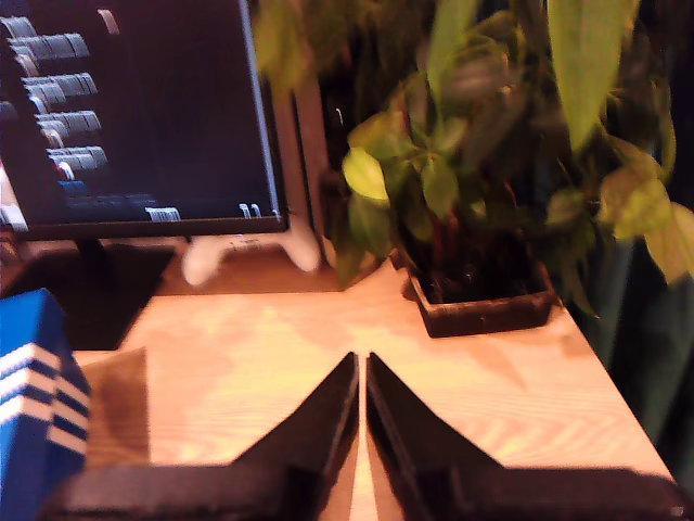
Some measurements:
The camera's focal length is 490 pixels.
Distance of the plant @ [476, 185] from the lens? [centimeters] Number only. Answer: 41.0
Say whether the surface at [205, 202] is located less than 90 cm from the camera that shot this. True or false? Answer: True.
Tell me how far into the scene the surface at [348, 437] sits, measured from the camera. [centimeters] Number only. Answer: 10.3
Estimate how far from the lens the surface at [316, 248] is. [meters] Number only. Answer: 0.580
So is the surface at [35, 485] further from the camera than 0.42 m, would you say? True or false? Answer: False.
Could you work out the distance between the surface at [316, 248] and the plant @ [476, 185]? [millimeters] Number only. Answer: 229
